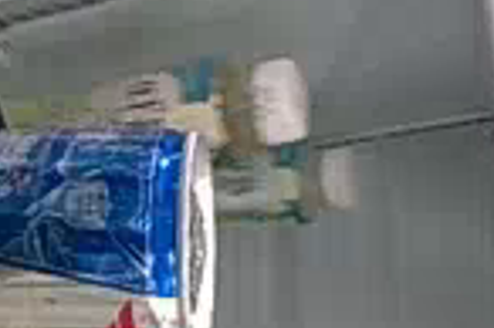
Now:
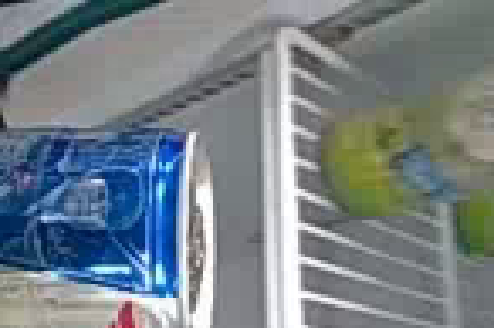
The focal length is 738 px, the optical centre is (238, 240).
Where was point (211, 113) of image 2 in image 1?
out of view
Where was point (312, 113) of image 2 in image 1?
out of view
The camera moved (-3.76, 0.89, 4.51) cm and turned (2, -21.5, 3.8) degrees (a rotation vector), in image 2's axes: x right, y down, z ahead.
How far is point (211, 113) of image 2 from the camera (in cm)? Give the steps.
Same point in image 1: out of view, so can't triangulate
Depth by eye ≈ 49.2 cm
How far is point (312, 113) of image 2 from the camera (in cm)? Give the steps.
Same point in image 1: out of view, so can't triangulate
Depth by eye ≈ 39.1 cm
